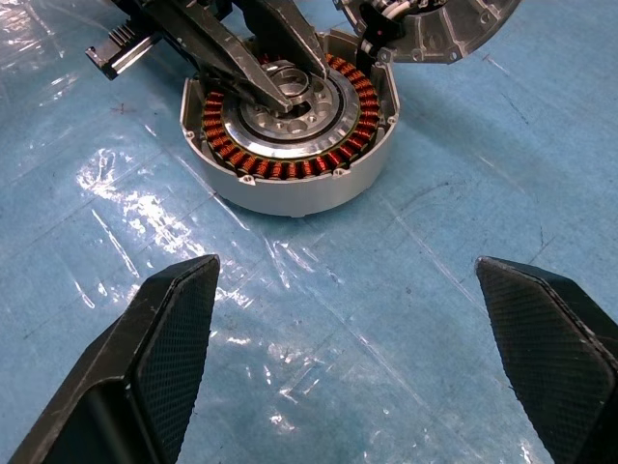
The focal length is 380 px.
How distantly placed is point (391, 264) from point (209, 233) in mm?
83

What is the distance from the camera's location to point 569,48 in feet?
0.780

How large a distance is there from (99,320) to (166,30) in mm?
122

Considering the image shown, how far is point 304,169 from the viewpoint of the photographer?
0.520 feet

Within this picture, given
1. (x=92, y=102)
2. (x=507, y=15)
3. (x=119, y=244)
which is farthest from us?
(x=92, y=102)

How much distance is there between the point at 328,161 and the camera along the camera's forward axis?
0.160 m

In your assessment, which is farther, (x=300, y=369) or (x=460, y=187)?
(x=460, y=187)

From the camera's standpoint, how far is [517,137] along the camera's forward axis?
0.666ft

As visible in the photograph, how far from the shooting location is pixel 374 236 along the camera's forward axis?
0.573 feet

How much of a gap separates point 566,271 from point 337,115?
12.4 cm

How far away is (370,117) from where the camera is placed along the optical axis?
0.553 ft

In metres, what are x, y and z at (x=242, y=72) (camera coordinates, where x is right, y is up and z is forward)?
(-0.025, 0.065, 0.155)

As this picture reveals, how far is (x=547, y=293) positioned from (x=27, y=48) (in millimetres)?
294

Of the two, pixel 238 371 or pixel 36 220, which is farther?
pixel 36 220

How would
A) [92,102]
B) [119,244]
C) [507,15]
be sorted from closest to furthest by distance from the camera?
[507,15] < [119,244] < [92,102]

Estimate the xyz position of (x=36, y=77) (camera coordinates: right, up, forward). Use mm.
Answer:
(-156, 89, 219)

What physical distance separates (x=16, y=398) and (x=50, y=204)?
86 millimetres

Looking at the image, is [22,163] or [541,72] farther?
[541,72]

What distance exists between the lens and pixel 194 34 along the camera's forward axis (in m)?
0.156

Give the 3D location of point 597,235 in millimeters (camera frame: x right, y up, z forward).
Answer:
(139, -2, 179)

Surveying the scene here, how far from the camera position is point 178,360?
7.2 cm

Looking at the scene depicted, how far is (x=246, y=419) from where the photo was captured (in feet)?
0.462

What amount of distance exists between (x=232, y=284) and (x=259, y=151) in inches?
2.29
